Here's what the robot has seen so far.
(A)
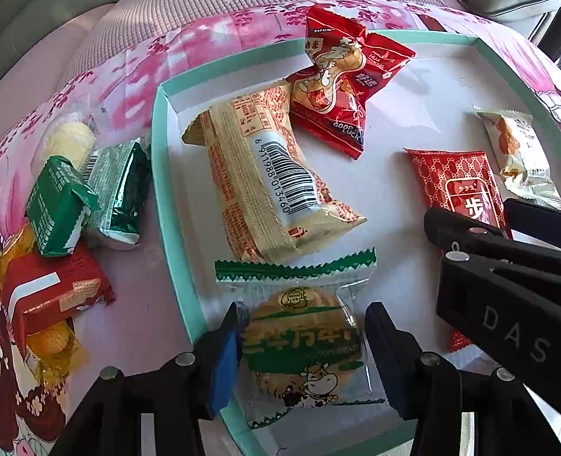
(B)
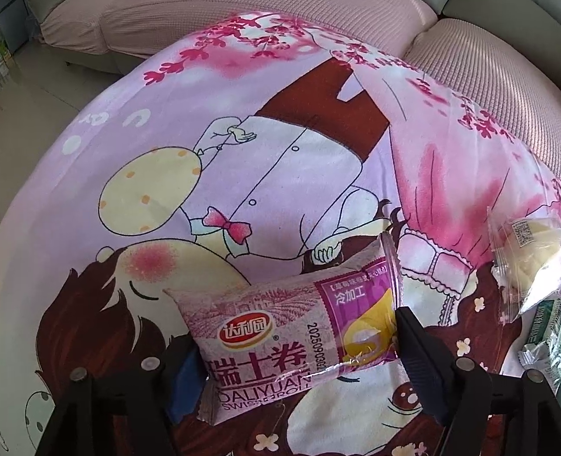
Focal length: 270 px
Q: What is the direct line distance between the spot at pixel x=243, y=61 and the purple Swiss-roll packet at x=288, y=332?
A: approximately 21.9 centimetres
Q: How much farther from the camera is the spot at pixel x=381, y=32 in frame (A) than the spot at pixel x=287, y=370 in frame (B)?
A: 7.3 centimetres
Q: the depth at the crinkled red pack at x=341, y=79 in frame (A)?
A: approximately 13.4 centimetres
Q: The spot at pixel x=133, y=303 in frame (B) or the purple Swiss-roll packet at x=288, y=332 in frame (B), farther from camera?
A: the spot at pixel x=133, y=303 in frame (B)
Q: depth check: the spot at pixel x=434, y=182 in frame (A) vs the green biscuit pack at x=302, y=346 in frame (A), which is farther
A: the spot at pixel x=434, y=182 in frame (A)
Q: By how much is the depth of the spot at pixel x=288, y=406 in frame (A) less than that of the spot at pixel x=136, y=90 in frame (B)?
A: 8.8 centimetres
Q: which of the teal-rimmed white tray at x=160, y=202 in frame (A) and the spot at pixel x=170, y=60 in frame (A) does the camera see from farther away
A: the spot at pixel x=170, y=60 in frame (A)
